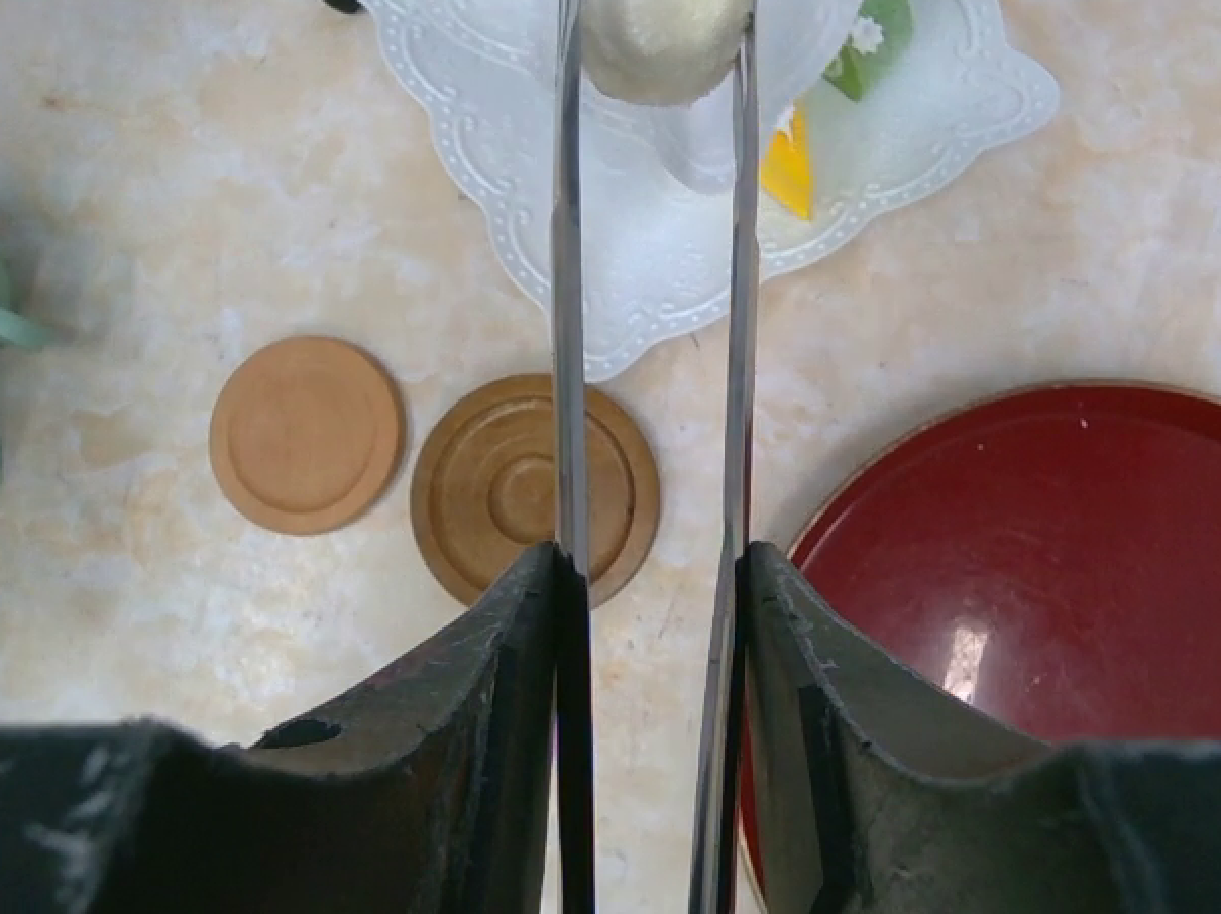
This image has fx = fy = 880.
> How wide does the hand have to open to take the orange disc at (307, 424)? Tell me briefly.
For the orange disc at (307, 424), the width is 4 inches.
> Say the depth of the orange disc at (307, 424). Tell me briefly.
Along the camera's viewing axis, the orange disc at (307, 424) is 16 inches out.
